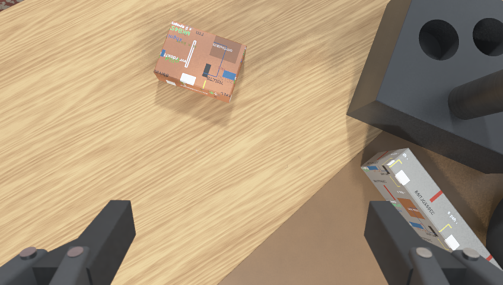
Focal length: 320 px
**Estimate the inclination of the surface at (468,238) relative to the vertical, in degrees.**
90

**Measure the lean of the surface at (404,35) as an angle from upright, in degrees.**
90

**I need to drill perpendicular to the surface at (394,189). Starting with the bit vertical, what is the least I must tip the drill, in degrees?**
90

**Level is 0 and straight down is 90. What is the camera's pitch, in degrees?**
82

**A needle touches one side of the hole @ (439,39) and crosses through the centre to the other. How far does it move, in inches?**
1

